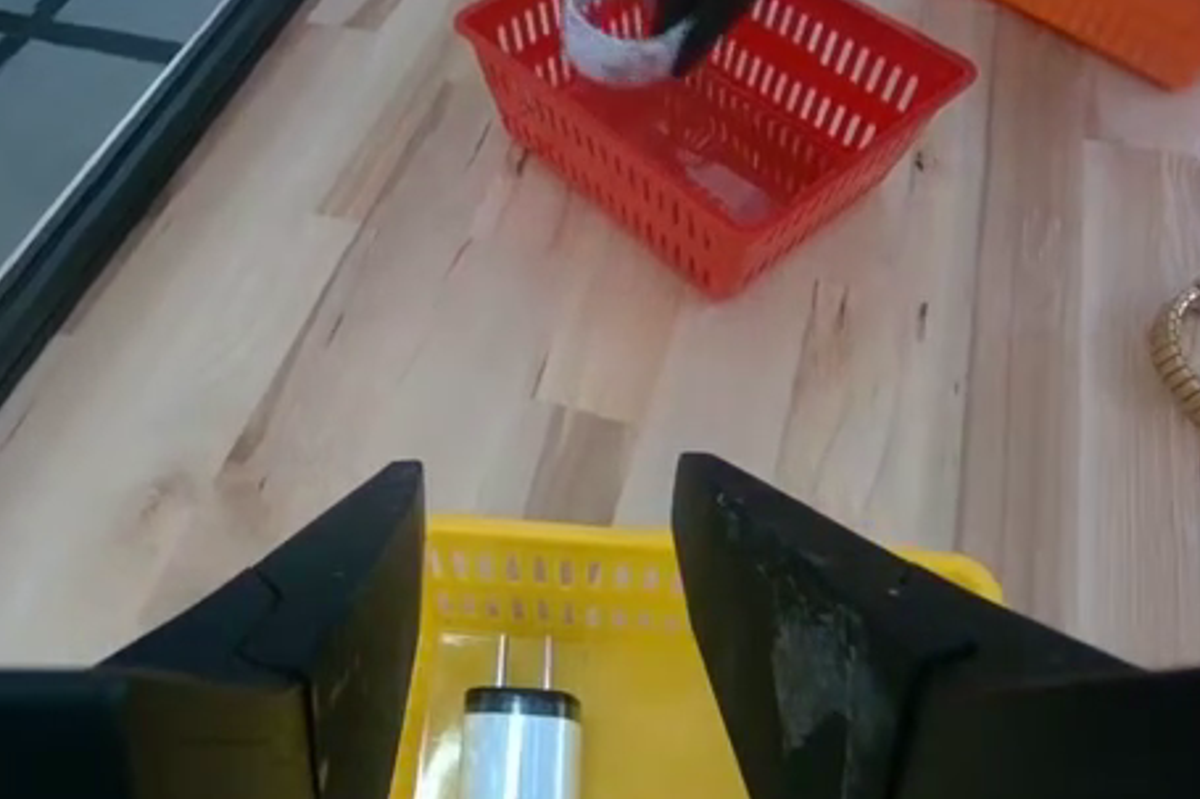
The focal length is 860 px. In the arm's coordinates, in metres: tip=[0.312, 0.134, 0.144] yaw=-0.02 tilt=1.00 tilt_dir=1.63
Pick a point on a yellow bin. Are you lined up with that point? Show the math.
Yellow bin: at (531, 581)
Where the gripper would land if lowered vertically: (594, 752)
Offset right in the picture ≈ -0.013 m
Offset up in the picture ≈ 0.035 m
Picture right, in the arm's axes = (cos(yaw), sin(yaw)) = (cos(-0.02), sin(-0.02)) = (1.000, -0.020)
Picture up, in the arm's axes = (-sin(yaw), cos(yaw)) = (0.020, 1.000)
Move = offset right × picture right + offset up × picture up = -0.013 × (1.000, -0.020) + 0.035 × (0.020, 1.000) = (-0.012, 0.035) m
New position = tip + move = (0.312, 0.134) + (-0.012, 0.035) = (0.300, 0.169) m
Distance to move = √((-0.012)² + 0.035²) = 0.037 m
Lined up (within 0.02 m)? 0.037 ≥ 0.02, so no
